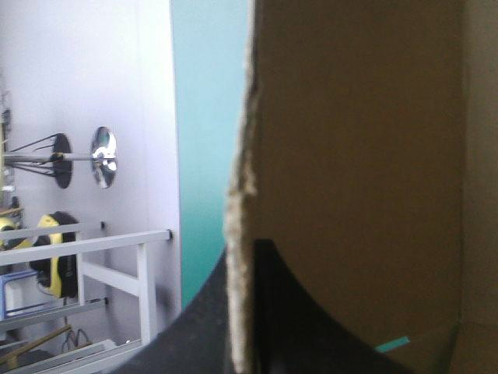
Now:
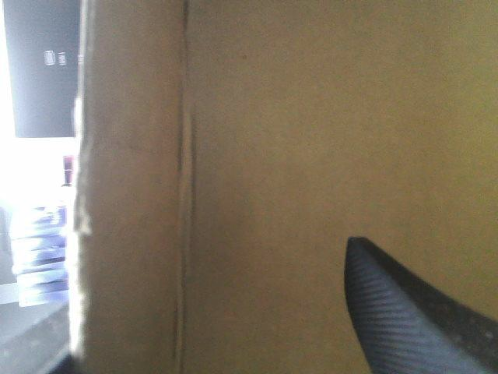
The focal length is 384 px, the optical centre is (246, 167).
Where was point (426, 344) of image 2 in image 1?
on the gripper
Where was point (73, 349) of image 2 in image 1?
on the gripper
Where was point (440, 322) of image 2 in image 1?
on the gripper
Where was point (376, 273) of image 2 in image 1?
on the gripper
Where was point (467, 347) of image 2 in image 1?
on the gripper
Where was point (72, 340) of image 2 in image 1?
on the gripper
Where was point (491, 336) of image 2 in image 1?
on the gripper
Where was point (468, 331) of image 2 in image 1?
on the gripper
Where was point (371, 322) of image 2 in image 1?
on the gripper
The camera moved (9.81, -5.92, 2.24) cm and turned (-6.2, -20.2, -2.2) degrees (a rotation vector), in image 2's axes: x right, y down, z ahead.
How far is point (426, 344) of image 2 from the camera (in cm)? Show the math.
Match in image 1: it moves with the camera, so can't triangulate
Depth by eye ≈ 7.0 cm
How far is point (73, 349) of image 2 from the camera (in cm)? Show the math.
Match in image 1: it moves with the camera, so can't triangulate
Depth by eye ≈ 6.8 cm
